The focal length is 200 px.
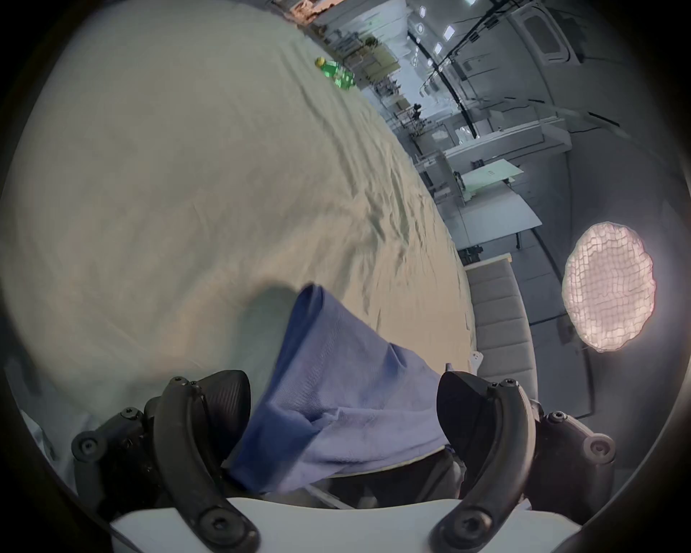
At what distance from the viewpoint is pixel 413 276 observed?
37.8 cm

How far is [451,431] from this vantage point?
0.232 ft

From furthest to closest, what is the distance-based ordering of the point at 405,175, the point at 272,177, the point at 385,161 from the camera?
the point at 405,175, the point at 385,161, the point at 272,177

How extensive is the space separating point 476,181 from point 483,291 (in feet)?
11.046

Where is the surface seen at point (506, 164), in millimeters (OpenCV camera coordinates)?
(3398, -2388, 3008)

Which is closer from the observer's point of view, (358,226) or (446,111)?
(358,226)

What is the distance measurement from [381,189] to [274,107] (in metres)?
0.242

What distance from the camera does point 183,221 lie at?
0.094 metres

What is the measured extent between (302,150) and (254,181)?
0.312 feet

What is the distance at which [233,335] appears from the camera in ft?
0.351

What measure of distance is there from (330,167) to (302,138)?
0.053 meters

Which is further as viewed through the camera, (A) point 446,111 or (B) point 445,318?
(A) point 446,111

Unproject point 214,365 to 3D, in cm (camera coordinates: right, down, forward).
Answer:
(-7.3, 4.9, 9.2)

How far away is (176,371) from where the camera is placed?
73 millimetres

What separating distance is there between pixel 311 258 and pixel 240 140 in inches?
4.98

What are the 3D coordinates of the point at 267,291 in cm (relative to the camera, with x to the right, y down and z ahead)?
(-5.3, 0.9, 13.3)

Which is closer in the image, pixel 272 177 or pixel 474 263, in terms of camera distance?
pixel 272 177

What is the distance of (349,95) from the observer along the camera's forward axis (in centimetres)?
45.9

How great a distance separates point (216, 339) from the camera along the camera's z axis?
0.320 feet

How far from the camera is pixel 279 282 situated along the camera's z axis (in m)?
0.142

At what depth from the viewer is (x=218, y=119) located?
0.397 ft

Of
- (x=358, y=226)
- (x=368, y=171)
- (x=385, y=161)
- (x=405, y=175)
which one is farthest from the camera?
(x=405, y=175)

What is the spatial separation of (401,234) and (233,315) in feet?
1.106
